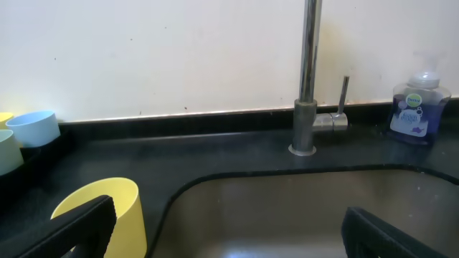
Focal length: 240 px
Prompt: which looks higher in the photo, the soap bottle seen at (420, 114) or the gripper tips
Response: the soap bottle seen at (420, 114)

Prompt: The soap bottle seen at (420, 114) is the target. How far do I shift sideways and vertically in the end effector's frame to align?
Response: 322 millimetres to the right; 86 millimetres down

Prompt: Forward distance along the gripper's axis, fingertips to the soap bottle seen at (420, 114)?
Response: 300 millimetres

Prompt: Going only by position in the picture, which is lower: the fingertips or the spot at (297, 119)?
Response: the fingertips

